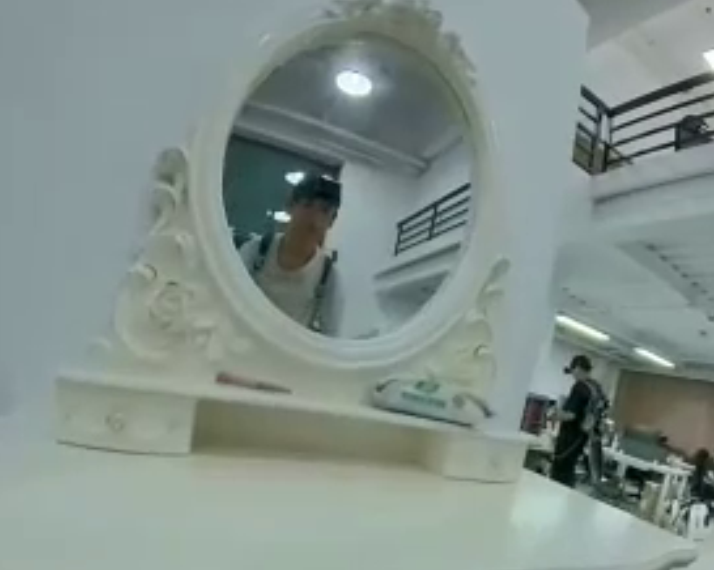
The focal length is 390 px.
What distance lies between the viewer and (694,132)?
2.72 m

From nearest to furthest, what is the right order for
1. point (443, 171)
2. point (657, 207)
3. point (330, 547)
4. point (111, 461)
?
point (330, 547) → point (111, 461) → point (443, 171) → point (657, 207)

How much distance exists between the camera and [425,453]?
1.903ft

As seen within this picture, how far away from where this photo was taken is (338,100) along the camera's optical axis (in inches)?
27.51

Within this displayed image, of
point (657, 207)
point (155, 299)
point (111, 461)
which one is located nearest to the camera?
point (111, 461)

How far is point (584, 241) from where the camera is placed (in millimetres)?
3060

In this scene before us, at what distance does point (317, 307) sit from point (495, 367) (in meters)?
0.36

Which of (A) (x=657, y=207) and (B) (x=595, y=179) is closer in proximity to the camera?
(A) (x=657, y=207)

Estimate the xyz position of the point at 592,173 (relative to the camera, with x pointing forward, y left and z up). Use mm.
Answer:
(3028, -1829, 1008)

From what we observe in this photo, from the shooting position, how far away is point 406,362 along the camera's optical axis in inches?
25.55

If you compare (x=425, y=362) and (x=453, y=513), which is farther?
(x=425, y=362)

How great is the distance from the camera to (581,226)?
3.00m

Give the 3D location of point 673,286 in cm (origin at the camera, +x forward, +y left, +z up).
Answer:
(327.0, -301.0, 21.0)

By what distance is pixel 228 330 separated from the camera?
22.53 inches

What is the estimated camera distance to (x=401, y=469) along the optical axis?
1.814ft

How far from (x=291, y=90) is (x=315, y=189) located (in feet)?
0.56

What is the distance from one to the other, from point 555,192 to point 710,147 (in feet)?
7.40

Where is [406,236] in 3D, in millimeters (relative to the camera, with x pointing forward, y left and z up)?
(716, -85, 86)

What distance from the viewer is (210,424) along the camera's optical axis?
0.49 m

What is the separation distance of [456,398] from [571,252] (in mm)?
3525

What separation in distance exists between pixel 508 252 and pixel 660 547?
0.58 m

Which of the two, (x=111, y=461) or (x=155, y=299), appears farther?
(x=155, y=299)

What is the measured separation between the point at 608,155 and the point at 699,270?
1.44 m
